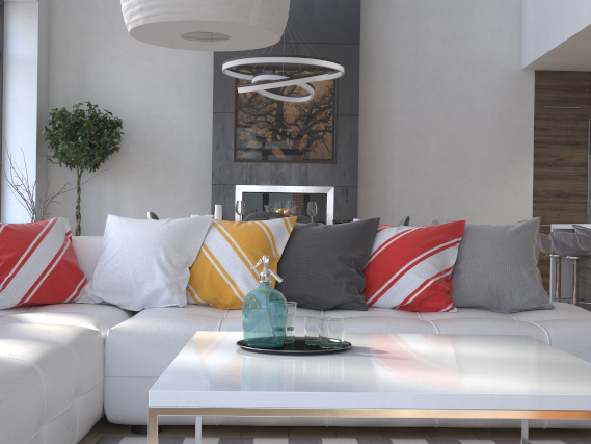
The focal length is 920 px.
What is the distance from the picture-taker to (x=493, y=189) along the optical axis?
32.1 ft

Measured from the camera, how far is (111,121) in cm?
935

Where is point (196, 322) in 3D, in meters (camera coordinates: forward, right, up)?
(3.48, -0.37, -0.38)

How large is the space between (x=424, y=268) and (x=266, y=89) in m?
4.07

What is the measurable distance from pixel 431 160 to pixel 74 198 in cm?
380

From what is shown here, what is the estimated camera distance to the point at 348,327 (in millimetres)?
3468

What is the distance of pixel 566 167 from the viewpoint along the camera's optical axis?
9.81 meters

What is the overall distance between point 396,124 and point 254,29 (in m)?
6.75

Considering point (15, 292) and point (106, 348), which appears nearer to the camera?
point (106, 348)

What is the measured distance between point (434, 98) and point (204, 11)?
23.1 ft

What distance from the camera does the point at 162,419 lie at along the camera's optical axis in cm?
340

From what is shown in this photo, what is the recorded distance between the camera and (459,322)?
11.7ft

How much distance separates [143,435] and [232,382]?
155 centimetres

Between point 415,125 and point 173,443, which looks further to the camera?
point 415,125

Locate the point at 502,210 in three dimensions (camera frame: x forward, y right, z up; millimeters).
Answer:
(9801, 2208, 122)

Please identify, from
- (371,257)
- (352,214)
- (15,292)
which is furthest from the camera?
(352,214)

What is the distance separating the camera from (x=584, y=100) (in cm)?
982

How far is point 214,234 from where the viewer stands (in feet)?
13.6

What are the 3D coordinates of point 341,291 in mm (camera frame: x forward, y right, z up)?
(3968, 198, -300)

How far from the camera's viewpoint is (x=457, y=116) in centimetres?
980

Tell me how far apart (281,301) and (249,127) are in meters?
6.95

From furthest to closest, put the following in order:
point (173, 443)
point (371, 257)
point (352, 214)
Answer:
point (352, 214)
point (371, 257)
point (173, 443)

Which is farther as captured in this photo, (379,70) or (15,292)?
(379,70)
